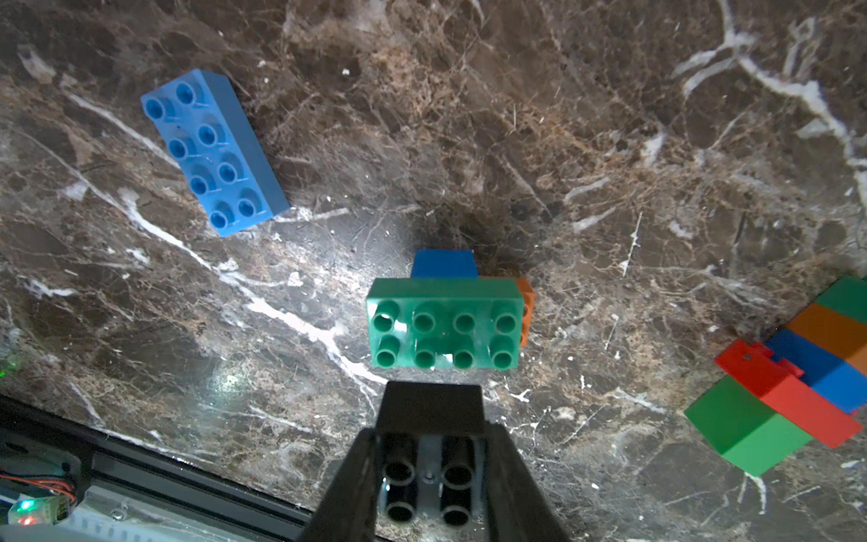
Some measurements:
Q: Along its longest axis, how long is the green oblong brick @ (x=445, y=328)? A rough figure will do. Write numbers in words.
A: Sixty-two millimetres.
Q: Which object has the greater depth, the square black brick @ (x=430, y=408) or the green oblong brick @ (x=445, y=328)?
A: The green oblong brick.
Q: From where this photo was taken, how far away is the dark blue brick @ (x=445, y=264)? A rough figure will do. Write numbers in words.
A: One hundred fifty-five millimetres.
